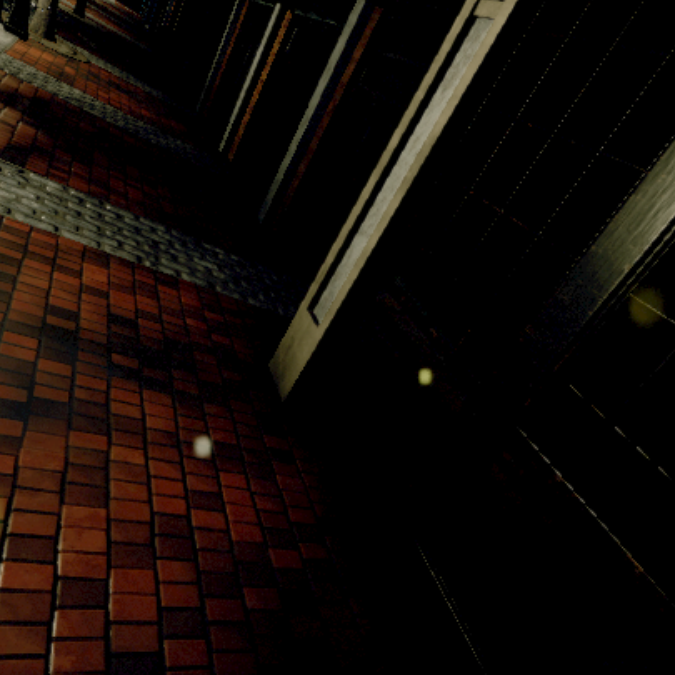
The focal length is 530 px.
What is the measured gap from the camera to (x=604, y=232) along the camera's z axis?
2.29 m

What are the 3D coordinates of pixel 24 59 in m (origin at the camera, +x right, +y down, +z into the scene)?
(-5.16, -4.47, 9.37)

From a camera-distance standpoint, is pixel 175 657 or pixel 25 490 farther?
pixel 25 490

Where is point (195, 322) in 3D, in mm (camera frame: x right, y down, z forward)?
(-1166, -92, 4399)

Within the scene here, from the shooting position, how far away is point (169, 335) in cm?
399

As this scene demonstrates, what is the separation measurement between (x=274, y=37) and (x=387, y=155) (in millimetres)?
8456

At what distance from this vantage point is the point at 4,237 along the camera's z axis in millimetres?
4009

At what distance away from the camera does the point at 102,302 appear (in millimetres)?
3916

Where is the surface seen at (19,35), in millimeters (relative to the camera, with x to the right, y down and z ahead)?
(-5854, -5414, 10515)

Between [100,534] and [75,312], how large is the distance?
190 cm

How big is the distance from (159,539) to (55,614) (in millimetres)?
566

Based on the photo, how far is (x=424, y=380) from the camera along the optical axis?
3049mm

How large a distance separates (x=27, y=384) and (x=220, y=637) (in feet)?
5.56

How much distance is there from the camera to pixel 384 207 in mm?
3719

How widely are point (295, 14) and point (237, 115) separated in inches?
81.9

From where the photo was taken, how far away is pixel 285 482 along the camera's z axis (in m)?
3.18

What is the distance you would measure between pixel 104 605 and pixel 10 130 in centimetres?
587

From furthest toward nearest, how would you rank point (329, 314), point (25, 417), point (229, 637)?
1. point (329, 314)
2. point (25, 417)
3. point (229, 637)

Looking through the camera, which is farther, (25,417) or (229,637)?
(25,417)

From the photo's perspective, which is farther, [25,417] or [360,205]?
[360,205]

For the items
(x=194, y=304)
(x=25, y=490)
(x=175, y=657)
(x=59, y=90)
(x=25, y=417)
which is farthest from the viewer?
(x=59, y=90)

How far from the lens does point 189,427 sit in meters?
3.16

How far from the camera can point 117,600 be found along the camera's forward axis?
1.98m
